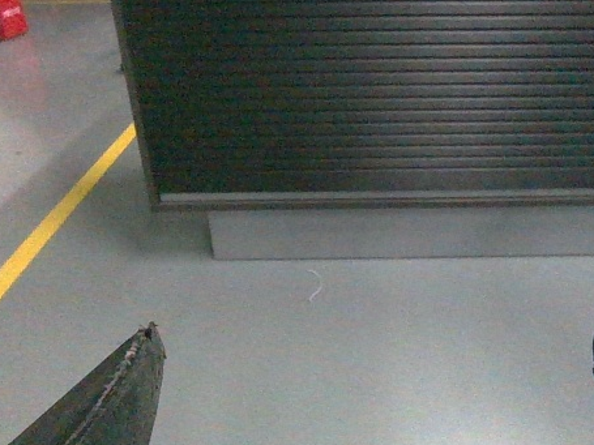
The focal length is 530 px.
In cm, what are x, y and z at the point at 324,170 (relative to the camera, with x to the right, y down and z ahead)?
(5.2, -9.7, 98.2)

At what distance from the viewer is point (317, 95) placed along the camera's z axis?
917 mm

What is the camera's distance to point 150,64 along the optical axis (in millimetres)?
912

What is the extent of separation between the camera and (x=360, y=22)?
85.6cm

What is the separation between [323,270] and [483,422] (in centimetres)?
45.3

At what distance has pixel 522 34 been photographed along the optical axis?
2.804ft

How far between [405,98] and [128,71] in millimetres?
479

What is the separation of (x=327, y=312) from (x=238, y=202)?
0.882ft

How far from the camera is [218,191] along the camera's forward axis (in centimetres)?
101.4

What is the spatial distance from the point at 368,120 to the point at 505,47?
0.847ft

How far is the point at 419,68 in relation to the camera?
88.6 centimetres

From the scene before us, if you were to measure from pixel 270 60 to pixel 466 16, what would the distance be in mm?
329

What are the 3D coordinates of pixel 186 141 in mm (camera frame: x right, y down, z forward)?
(-201, -148, 976)

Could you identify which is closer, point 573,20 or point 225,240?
point 573,20

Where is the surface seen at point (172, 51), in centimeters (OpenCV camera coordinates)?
(-20.7, -28.7, 89.9)

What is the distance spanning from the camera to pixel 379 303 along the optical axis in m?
0.991

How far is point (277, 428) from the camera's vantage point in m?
0.759

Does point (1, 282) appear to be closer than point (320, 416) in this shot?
No

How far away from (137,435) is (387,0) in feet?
2.829

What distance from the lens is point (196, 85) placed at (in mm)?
922
